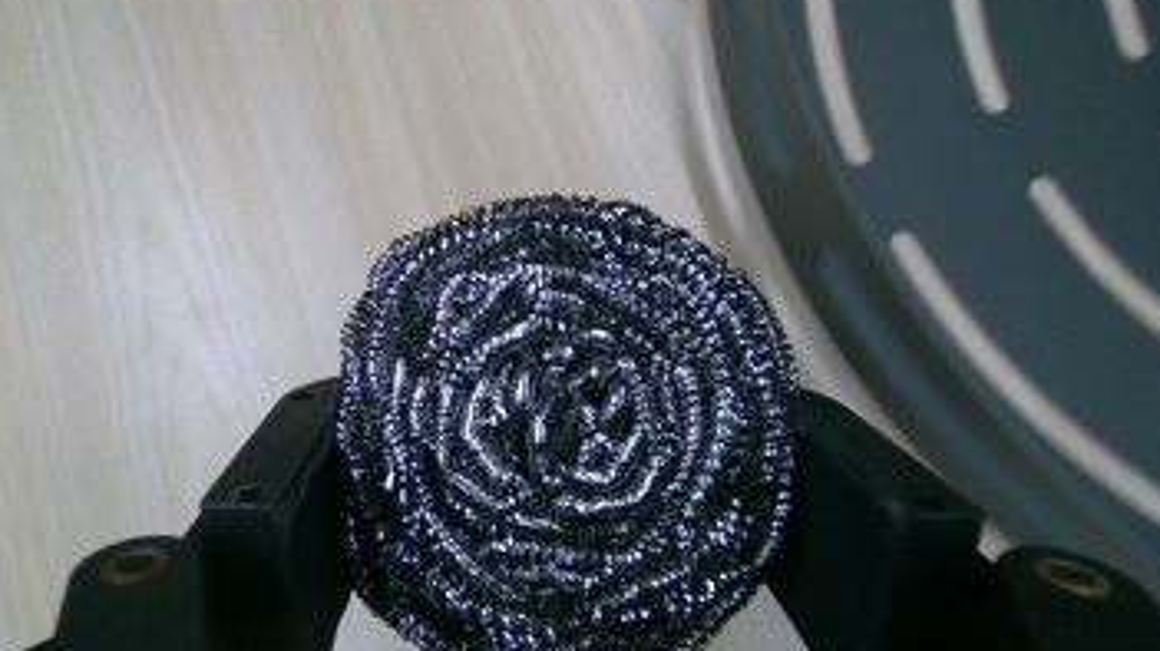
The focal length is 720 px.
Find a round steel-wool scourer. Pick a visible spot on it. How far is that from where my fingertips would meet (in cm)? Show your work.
Where the fingertips would meet: pixel (537, 428), depth ≈ 11.2 cm
Round steel-wool scourer: pixel (566, 365), depth ≈ 7.0 cm
Ahead = object depth - fingertip depth = 7.0 - 11.2 = -4.2 cm
Right of the fingertips ≈ -0.1 cm
Down from the fingertips ≈ -0.9 cm
Total distance = √(ahead² + right² + down²) = √((-4.2)² + (-0.1)² + (-0.9)²) = 4.3 cm
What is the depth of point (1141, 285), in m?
0.183
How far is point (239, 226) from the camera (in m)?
0.203
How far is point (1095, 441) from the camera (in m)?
0.179
